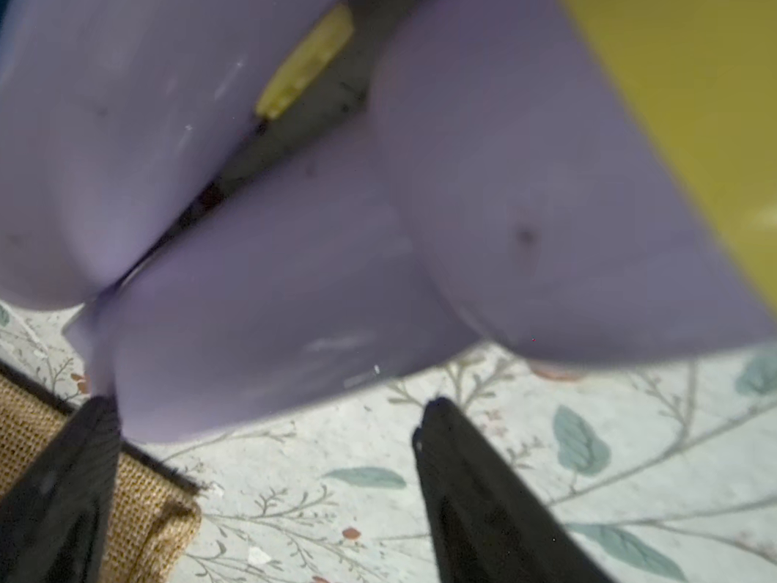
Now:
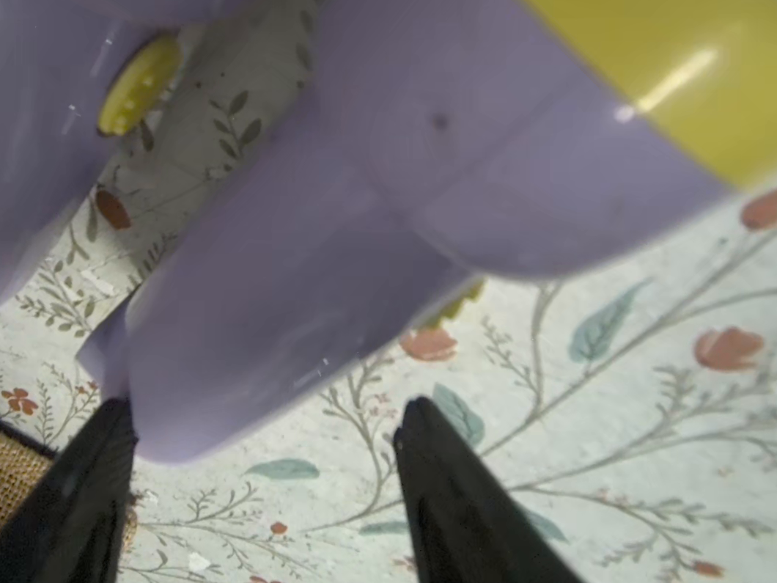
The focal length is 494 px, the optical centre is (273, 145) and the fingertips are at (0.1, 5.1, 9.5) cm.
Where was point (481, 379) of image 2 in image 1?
[616, 405]
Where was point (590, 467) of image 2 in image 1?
[734, 509]
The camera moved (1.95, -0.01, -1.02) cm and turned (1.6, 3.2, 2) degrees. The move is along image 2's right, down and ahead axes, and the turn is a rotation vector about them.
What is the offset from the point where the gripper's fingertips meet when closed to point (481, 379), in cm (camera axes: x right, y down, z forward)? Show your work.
Same point in image 1: (616, 405)
Lens distortion: small
Without the rotation = (616, 405) rotated by (-1.6, -3.2, -2) degrees = (590, 401)
Shift in x = 590 - 481 = 109 px
Pixels from centre = 590 - 273 = 317 px
Depth = (focal length * move right - pixels from centre * move ahead) / shift = (494 * 1.95 - 317 * (-1.02)) / 109 = (963.3 - (-323.34)) / 109 = 1286.64 / 109 = 11.8 cm
Right of the camera: about 5.0 cm
Down from the camera: about 5.2 cm
From the fingertips = (right, down, depth) - fingertips = (5.0, 5.2, 11.8) - (0.1, 5.1, 9.5) = (4.9, 0.1, 2.3) cm
Between the fingers? no
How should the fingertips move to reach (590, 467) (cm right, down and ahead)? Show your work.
Same point in image 1: (734, 509)
Lens distortion: small
Without the rotation = (734, 509) rotated by (-1.6, -3.2, -2) degrees = (705, 496)
Shift in x = 705 - 590 = 115 px
Pixels from centre = 705 - 273 = 432 px
Depth = (focal length * move right - pixels from centre * move ahead) / shift = (494 * 1.95 - 432 * (-1.02)) / 115 = (963.3 - (-440.64)) / 115 = 1403.94 / 115 = 12.2 cm
Right of the camera: about 7.9 cm
Down from the camera: about 7.4 cm
From the fingertips = (right, down, depth) - fingertips = (7.9, 7.4, 12.2) - (0.1, 5.1, 9.5) = (7.8, 2.3, 2.7) cm
Between the fingers? no
